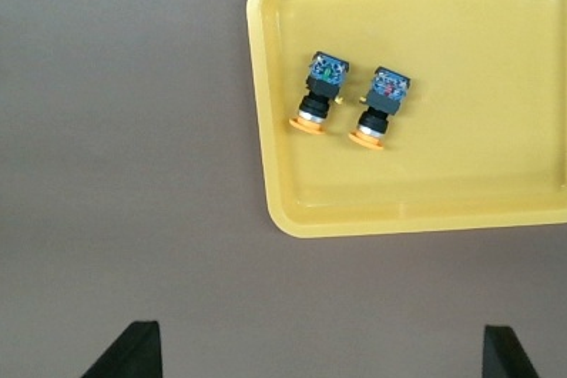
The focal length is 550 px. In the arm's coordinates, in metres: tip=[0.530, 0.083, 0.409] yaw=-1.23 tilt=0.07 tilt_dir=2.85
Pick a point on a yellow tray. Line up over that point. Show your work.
Yellow tray: at (493, 34)
Going straight down, the gripper lands at: (366, 131)
Error right in the picture ~ 0.125 m
Error up in the picture ~ 0.093 m
Picture right, in the arm's axes = (cos(yaw), sin(yaw)) = (cos(-1.23), sin(-1.23)) = (0.334, -0.942)
Picture up, in the arm's axes = (-sin(yaw), cos(yaw)) = (0.942, 0.334)
Move = error right * picture right + error up * picture up = 0.125 * (0.334, -0.942) + 0.093 * (0.942, 0.334) = (0.129, -0.087) m
New position = tip + move = (0.530, 0.083) + (0.129, -0.087) = (0.659, -0.004) m
Distance to move = sqrt(0.129**2 + (-0.087)**2) = 0.156 m
Already lined up (within 0.02 m)? 0.156 >= 0.02, so no
